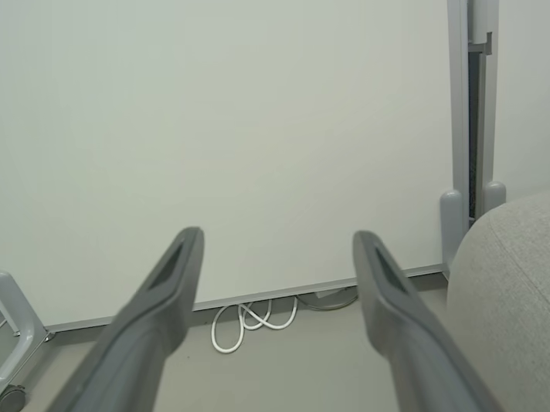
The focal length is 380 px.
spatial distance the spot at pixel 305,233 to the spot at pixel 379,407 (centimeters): 32.8
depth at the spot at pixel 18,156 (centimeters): 69.6
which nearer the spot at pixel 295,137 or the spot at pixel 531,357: spot at pixel 531,357
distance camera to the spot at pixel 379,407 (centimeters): 59.0
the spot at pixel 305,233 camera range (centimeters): 73.6
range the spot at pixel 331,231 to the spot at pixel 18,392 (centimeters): 71.5
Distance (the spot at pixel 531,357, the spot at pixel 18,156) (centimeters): 81.5
